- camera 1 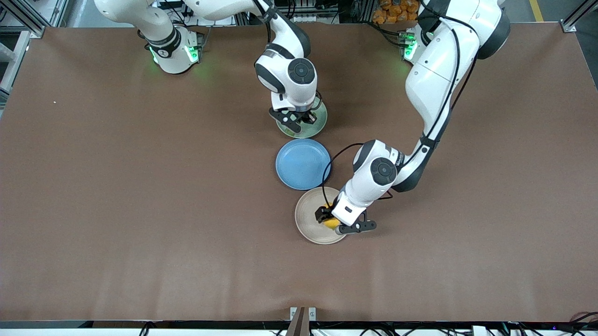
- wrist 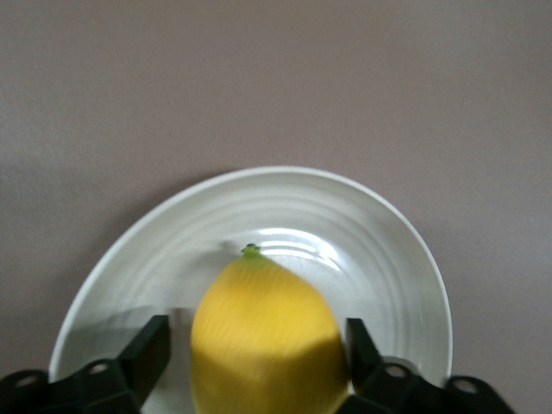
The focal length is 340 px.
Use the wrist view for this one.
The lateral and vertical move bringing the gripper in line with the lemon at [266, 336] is 0.6 cm right and 1.7 cm up.
